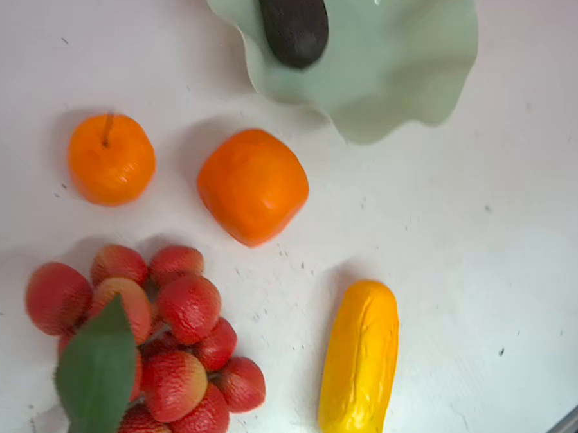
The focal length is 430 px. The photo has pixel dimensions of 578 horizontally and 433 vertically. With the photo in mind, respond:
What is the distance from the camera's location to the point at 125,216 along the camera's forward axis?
12.45 inches

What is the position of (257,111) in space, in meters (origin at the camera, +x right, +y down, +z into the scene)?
(-0.028, -0.083, 0.371)

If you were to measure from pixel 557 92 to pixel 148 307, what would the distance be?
0.474 meters

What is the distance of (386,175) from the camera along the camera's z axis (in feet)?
1.303

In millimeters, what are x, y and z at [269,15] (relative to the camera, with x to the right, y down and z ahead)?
(-17, -148, 351)

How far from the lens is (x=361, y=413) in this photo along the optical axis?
0.953 ft

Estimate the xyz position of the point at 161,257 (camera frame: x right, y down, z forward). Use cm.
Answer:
(-8.8, 2.7, 28.9)

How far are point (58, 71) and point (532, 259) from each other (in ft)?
1.459

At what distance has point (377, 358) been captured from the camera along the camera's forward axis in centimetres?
30.5

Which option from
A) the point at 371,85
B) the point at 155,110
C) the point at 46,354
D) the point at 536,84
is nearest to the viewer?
the point at 46,354

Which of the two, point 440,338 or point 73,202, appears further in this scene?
point 440,338

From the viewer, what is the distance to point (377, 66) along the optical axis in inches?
16.31

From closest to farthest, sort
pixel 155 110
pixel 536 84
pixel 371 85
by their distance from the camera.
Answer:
pixel 155 110 < pixel 371 85 < pixel 536 84

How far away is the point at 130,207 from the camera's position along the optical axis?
1.047 feet

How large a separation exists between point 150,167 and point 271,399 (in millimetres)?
184

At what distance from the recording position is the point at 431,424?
1.167ft

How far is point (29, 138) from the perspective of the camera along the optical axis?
30.7 cm

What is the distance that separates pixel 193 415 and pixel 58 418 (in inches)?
3.93

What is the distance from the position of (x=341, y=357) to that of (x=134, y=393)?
5.81 inches

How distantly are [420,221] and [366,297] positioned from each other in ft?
0.362

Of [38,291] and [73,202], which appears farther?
[73,202]

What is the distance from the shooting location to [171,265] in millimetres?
285

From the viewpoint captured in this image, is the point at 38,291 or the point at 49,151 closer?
the point at 38,291
